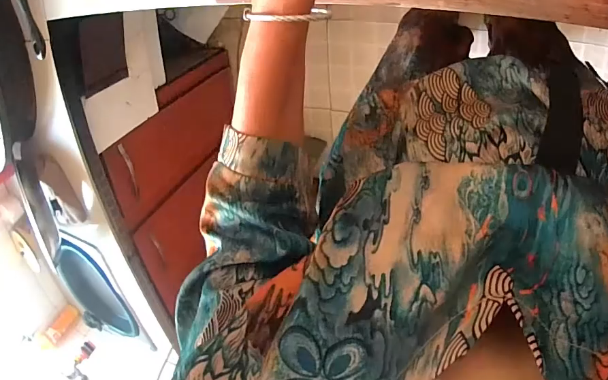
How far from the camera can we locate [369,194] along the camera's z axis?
0.253 m

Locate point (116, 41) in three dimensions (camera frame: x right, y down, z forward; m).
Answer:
(-0.465, -0.326, 0.882)

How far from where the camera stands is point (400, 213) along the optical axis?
23.9 cm

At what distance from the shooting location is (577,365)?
137 millimetres

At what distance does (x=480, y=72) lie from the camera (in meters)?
0.326

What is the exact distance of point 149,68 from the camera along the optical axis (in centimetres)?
102.8

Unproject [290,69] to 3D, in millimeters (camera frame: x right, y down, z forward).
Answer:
(-11, -84, 287)

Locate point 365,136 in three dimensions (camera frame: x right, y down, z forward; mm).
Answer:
(54, -47, 362)

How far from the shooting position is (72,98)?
2.616 ft

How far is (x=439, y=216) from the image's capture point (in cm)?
22.3

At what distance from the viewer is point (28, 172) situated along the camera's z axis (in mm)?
887

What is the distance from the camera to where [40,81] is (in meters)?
0.743

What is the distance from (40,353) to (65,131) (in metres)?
0.908
